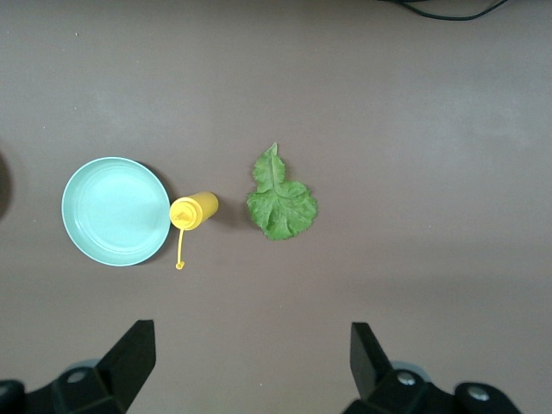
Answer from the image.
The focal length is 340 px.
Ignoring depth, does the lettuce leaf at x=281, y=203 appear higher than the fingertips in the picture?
yes
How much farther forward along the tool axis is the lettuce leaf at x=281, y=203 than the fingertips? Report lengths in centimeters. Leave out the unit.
44.0
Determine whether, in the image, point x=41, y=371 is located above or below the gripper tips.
below
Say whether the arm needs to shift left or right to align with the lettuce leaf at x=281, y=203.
right
